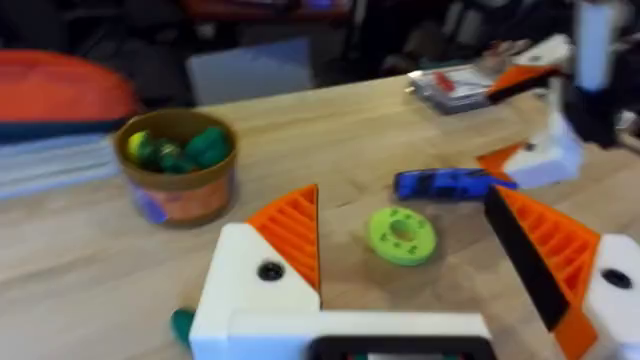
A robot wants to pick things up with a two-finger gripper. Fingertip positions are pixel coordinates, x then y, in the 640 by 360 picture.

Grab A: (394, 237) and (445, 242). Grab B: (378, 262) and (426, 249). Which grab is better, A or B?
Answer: A

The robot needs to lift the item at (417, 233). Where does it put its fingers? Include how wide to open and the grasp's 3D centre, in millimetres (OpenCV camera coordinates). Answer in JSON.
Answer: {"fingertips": [[402, 279], [403, 235]], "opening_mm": 72, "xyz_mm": [110, 93, 466]}

